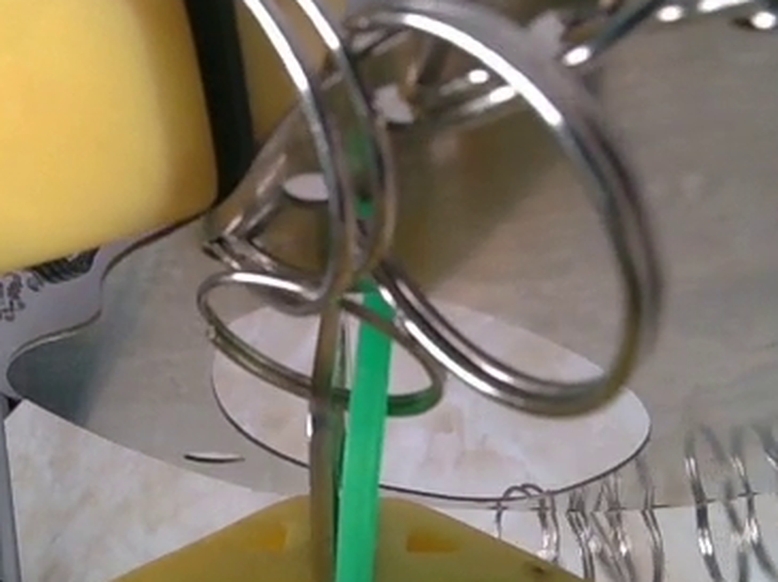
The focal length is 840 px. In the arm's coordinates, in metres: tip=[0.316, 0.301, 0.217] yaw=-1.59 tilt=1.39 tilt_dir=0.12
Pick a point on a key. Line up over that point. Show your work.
Key: at (350, 540)
Going straight down, the gripper lands at: (351, 545)
Error right in the image ≈ 0.015 m
Error up in the image ≈ -0.014 m
Image right, in the arm's axes = (cos(yaw), sin(yaw)) = (cos(-1.59), sin(-1.59)) = (-0.019, -1.000)
Image up, in the arm's axes = (-sin(yaw), cos(yaw)) = (1.000, -0.019)
Move = error right × image right + error up × image up = 0.015 × (-0.019, -1.000) + (-0.014) × (1.000, -0.019) = (-0.014, -0.015) m
Goal = tip + move = (0.316, 0.301) + (-0.014, -0.015) = (0.302, 0.286) m
Distance to move = √((-0.014)² + (-0.015)²) = 0.021 m
Lined up before the move (within 0.02 m)? 0.021 ≥ 0.02, so no
